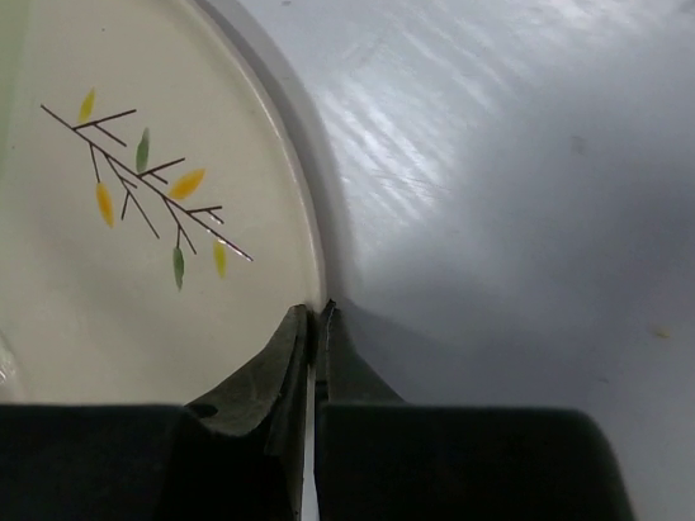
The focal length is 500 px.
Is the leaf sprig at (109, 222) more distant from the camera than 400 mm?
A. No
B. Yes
A
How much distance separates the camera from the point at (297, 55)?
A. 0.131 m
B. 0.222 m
A
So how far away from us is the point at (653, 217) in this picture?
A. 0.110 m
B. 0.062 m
A
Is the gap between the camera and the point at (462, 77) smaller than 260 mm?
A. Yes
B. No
A
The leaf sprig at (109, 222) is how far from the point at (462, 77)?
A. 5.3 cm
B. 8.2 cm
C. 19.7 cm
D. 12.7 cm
D
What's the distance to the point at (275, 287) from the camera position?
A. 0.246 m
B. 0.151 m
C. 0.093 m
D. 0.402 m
B
